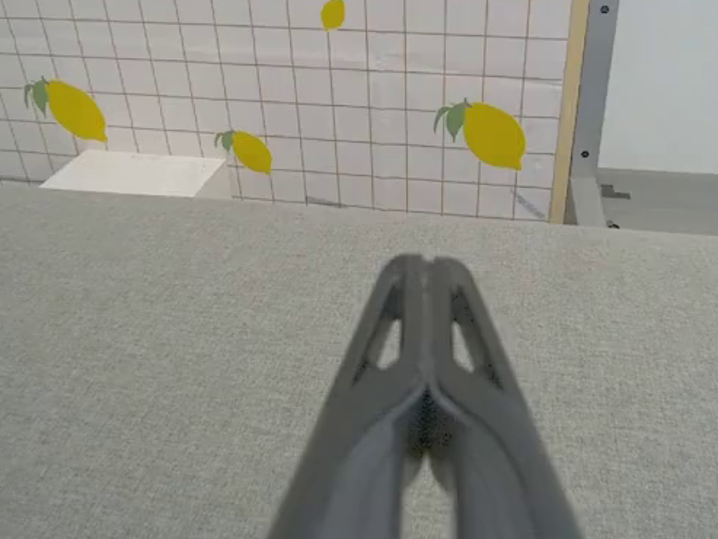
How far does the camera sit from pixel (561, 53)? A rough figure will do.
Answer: 82 cm
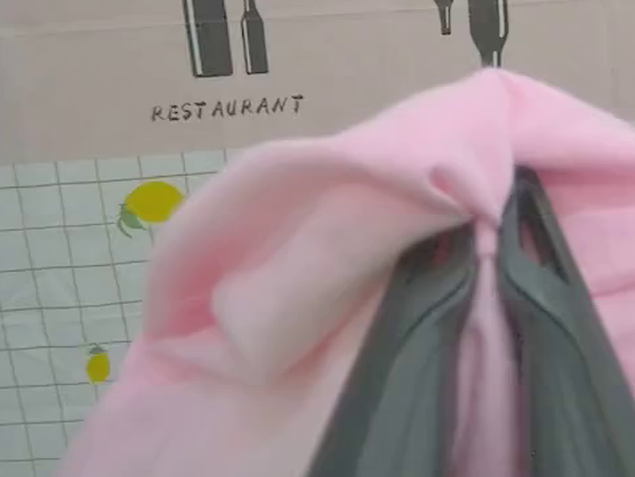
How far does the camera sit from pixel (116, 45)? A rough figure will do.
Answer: 76 cm
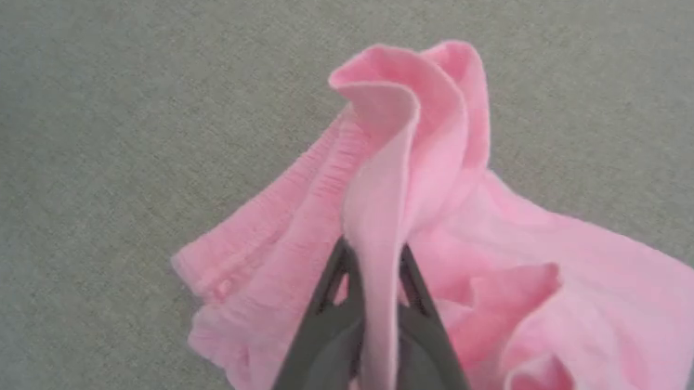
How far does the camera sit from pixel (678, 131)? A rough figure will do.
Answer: 23 cm
